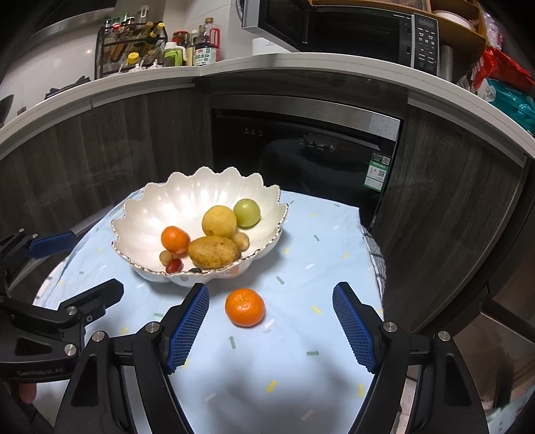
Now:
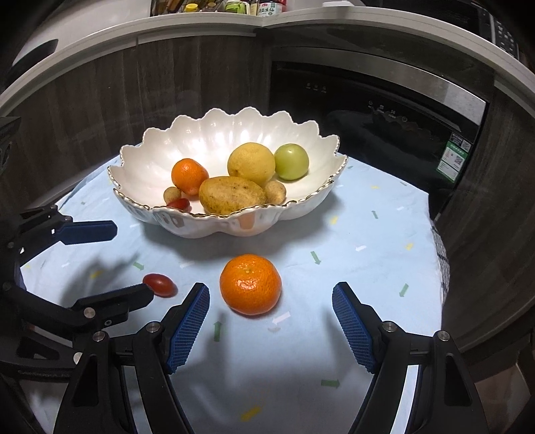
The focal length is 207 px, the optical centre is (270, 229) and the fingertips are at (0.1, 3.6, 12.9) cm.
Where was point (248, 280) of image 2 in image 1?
[244, 304]
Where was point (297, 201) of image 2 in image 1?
[261, 248]
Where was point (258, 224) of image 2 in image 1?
[241, 269]
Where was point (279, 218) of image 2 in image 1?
[252, 261]
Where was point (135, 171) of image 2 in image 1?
[131, 242]
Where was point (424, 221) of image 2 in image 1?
[356, 233]
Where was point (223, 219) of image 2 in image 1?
[220, 272]
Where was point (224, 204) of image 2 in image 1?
[210, 258]
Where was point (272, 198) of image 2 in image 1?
[241, 246]
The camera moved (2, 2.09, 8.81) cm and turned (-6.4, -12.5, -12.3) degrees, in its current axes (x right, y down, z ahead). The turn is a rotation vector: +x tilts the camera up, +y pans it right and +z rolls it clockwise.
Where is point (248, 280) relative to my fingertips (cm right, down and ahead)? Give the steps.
In image 1: (244, 304)
Lens distortion: too large to triangulate
Depth ≈ 13.3 cm
Right of the camera ≈ -1.5 cm
Down from the camera ≈ 3.4 cm
Offset = (right, down, depth) - fingertips = (-1.5, 3.4, 13.3) - (0.1, 3.6, 12.9) = (-1.6, -0.2, 0.4) cm
Would closing now pinch that exact spot? yes
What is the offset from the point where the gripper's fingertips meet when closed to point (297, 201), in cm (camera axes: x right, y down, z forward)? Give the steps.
In image 1: (261, 248)
Lens distortion: small
With the camera's turn undone = (261, 248) rotated by (6.4, 12.5, 12.3) degrees = (305, 228)
Parallax in y = 228 - 201 = 27 px
Pixels from centre = 228 - 229 = -1 px
Depth = (focal length · move down - pixels from centre · move ahead) / parallax = (207 · 2.09 - (-1) · 8.81) / 27 = (432.63 - (-8.81)) / 27 = 441.44 / 27 = 16.3 cm
Right of the camera = (x - centre x) · depth / focal length = (297 - 270) · 16.3 / 207 = 2.1 cm
Down from the camera = (y - centre y) · depth / focal length = (201 - 229) · 16.3 / 207 = -2.2 cm
Offset = (right, down, depth) - fingertips = (2.1, -2.2, 16.3) - (0.1, 3.6, 12.9) = (2.0, -5.8, 3.4) cm
Would closing now pinch that exact spot? no
